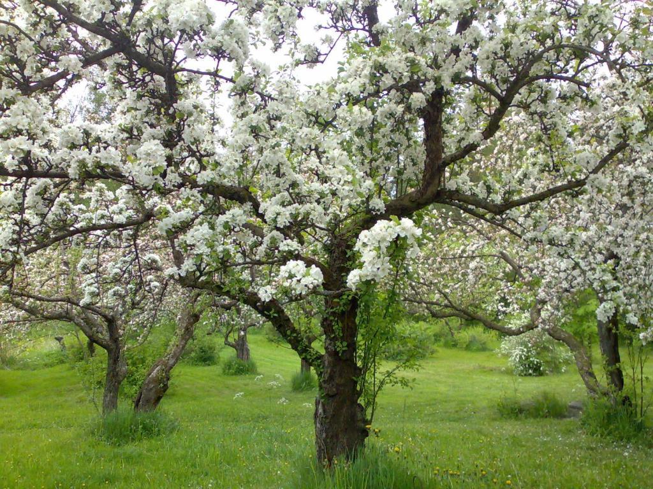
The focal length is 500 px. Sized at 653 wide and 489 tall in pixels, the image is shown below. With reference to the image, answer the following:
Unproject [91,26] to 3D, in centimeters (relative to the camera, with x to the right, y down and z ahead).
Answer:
(-216, -201, 460)

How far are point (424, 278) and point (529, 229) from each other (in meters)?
8.85

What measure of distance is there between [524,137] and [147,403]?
1044 cm

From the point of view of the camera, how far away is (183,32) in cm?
447

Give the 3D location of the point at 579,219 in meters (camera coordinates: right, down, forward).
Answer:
(4.77, -0.48, 9.45)

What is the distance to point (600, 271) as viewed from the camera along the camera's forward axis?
6.96 meters

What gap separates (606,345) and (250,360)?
16861 mm

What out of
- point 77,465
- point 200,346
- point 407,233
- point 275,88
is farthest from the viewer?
point 200,346

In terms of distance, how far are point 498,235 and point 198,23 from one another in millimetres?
11139

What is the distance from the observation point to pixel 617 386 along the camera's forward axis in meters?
11.0

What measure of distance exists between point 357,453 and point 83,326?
321 inches

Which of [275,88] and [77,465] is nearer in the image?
[275,88]

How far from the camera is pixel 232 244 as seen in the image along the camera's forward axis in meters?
5.27

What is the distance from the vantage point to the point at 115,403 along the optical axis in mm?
11398

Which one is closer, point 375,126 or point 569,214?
point 375,126

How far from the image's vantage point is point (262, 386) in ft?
68.5

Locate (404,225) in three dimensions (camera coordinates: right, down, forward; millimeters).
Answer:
(568, -141, 3643)

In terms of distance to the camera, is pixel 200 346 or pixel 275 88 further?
pixel 200 346

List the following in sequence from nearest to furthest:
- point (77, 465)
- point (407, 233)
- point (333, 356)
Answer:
point (407, 233), point (333, 356), point (77, 465)

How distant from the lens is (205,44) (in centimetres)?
449

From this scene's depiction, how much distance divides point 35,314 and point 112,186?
1109 cm

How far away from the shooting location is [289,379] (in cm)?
2281

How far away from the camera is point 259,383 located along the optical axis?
70.1 ft
